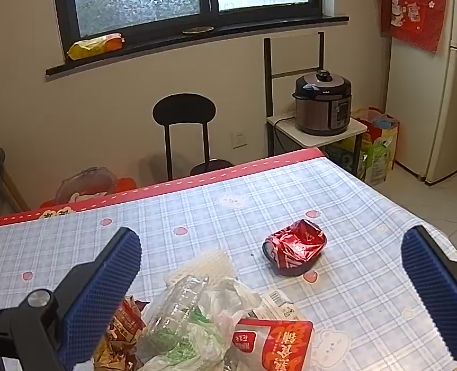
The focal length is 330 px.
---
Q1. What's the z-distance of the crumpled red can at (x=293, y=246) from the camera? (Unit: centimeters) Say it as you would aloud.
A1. Fifty-five centimetres

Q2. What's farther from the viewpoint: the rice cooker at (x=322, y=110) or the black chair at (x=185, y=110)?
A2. The rice cooker

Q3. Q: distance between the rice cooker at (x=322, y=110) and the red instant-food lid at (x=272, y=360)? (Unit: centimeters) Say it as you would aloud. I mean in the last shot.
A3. One hundred twenty-six centimetres

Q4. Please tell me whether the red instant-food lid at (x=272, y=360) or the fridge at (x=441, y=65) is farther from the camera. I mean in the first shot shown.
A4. The fridge

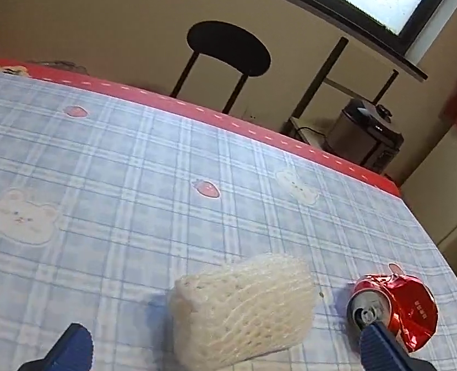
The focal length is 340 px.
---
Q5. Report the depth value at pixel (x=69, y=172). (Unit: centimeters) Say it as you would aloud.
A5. Twenty-nine centimetres

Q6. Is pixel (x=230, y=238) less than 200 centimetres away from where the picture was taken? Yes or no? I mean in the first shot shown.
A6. Yes

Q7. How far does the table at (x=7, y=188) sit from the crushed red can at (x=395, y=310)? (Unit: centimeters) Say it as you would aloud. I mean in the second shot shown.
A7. Thirty-five centimetres

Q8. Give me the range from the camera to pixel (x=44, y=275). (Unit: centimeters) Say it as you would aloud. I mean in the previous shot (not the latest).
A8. Fifty-eight centimetres

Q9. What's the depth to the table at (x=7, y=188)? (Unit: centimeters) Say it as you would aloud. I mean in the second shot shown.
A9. Twenty-five centimetres

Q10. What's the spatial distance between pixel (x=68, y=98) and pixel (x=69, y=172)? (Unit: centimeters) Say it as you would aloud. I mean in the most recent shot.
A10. Fourteen centimetres

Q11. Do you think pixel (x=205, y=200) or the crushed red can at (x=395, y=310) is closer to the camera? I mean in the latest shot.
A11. The crushed red can at (x=395, y=310)

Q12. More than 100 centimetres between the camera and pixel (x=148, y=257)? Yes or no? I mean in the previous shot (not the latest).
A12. No

